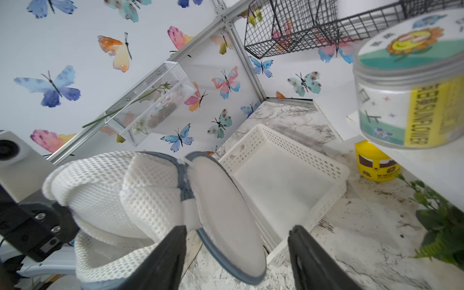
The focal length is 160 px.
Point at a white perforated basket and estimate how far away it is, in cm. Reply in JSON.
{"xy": [290, 182], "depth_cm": 46.4}
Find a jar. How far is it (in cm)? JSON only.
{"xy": [408, 65], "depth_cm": 12.4}
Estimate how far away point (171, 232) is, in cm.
8.4
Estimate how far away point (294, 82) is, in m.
0.680
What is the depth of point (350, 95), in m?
0.348
